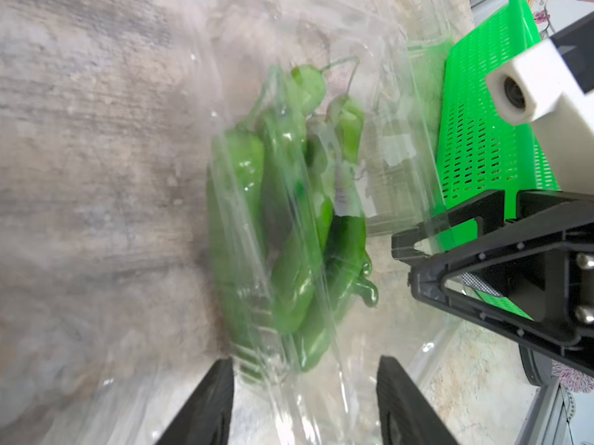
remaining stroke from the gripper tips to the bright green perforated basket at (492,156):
197 mm
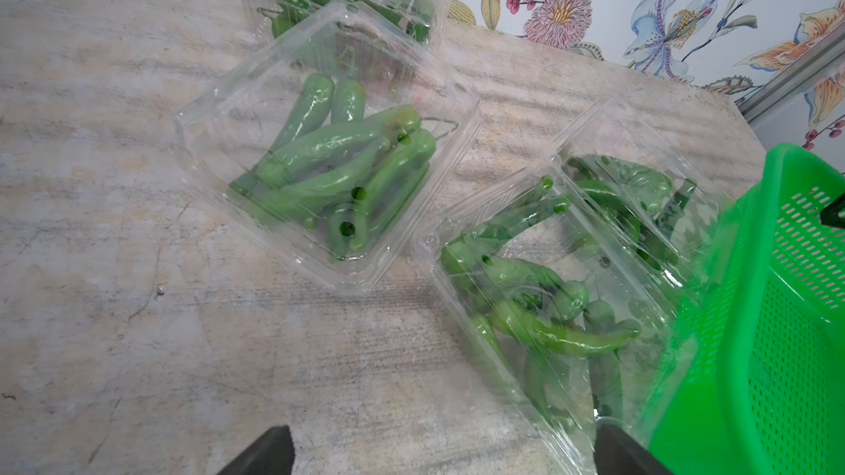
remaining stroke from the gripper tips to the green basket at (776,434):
125 mm
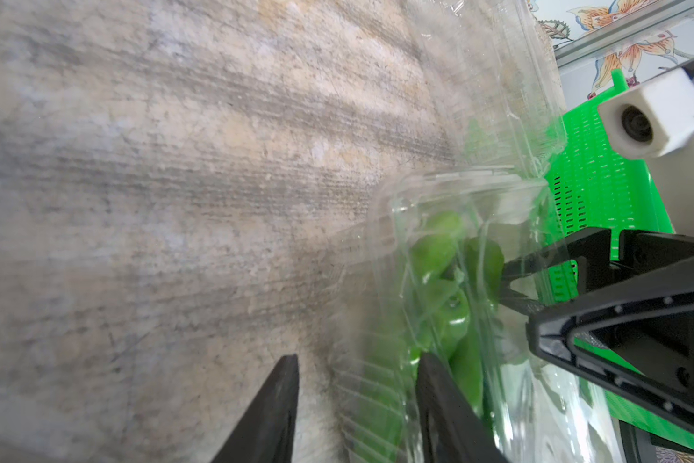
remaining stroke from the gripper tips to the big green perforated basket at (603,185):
223 mm
